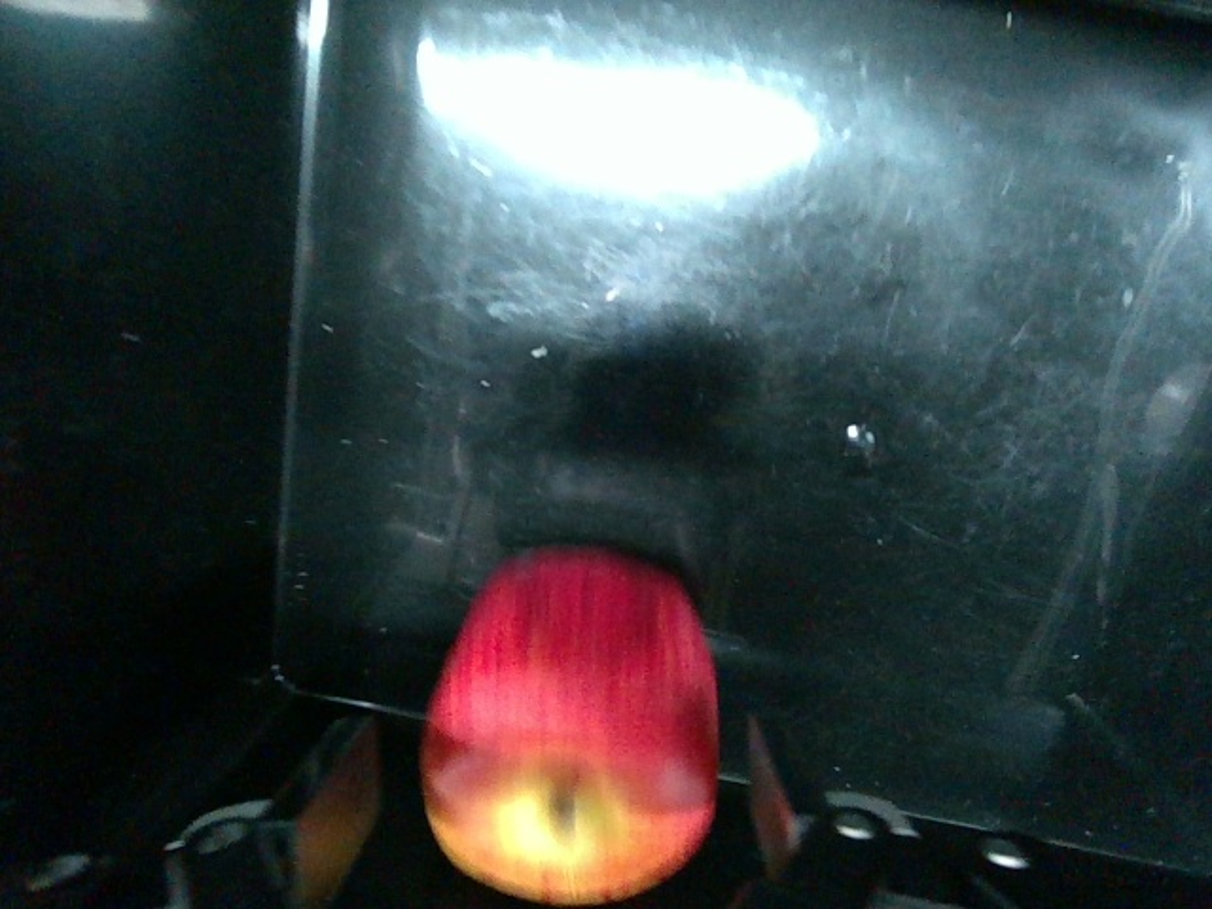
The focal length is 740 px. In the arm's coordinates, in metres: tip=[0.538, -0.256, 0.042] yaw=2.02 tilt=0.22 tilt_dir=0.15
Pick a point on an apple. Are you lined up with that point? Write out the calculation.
Apple: at (567, 728)
Spot straight below the gripper: (565, 740)
Offset right in the picture ≈ 0.003 m
Offset up in the picture ≈ 0.018 m
Picture right, in the arm's axes = (cos(yaw), sin(yaw)) = (cos(2.02), sin(2.02)) = (-0.434, 0.901)
Picture up, in the arm's axes = (-sin(yaw), cos(yaw)) = (-0.901, -0.434)
Move = offset right × picture right + offset up × picture up = 0.003 × (-0.434, 0.901) + 0.018 × (-0.901, -0.434) = (-0.018, -0.005) m
Target = tip + move = (0.538, -0.256) + (-0.018, -0.005) = (0.520, -0.261) m
Length of the move = √((-0.018)² + (-0.005)²) = 0.019 m
Lined up (within 0.02 m)? 0.019 < 0.02, so yes
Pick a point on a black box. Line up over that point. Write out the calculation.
Black box: at (853, 377)
Spot straight below the gripper: (565, 740)
Offset right in the picture ≈ 0.069 m
Offset up in the picture ≈ 0.072 m
Picture right, in the arm's axes = (cos(yaw), sin(yaw)) = (cos(2.02), sin(2.02)) = (-0.434, 0.901)
Picture up, in the arm's axes = (-sin(yaw), cos(yaw)) = (-0.901, -0.434)
Move = offset right × picture right + offset up × picture up = 0.069 × (-0.434, 0.901) + 0.072 × (-0.901, -0.434) = (-0.095, 0.031) m
Target = tip + move = (0.538, -0.256) + (-0.095, 0.031) = (0.443, -0.225) m
Length of the move = √((-0.095)² + 0.031²) = 0.100 m
Lined up before the move (within 0.02 m)? 0.100 ≥ 0.02, so no
